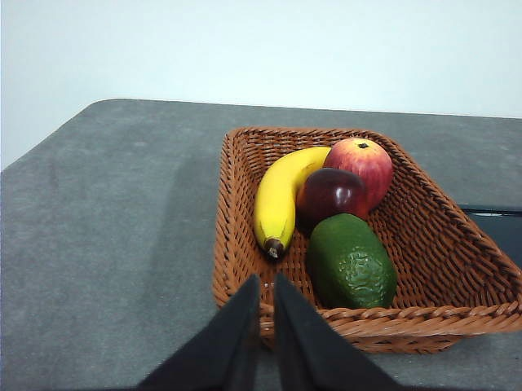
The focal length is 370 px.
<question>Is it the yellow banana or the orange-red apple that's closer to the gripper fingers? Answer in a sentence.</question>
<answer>Of the orange-red apple and the yellow banana, the fingertips are closer to the yellow banana.</answer>
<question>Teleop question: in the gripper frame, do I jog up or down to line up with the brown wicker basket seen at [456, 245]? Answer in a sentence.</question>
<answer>For pointing at the brown wicker basket seen at [456, 245], the required vertical shift in the gripper's own frame is down.</answer>
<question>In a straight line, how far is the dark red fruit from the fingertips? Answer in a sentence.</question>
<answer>Right now, the dark red fruit is 198 millimeters from the gripper tips.</answer>
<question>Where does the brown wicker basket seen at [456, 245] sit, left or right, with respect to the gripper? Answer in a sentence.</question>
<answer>Relative to the end effector, the brown wicker basket falls on the right.</answer>
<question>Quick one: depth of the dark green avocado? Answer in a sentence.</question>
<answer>The distance between the camera and the dark green avocado comes out to 245 millimeters.</answer>
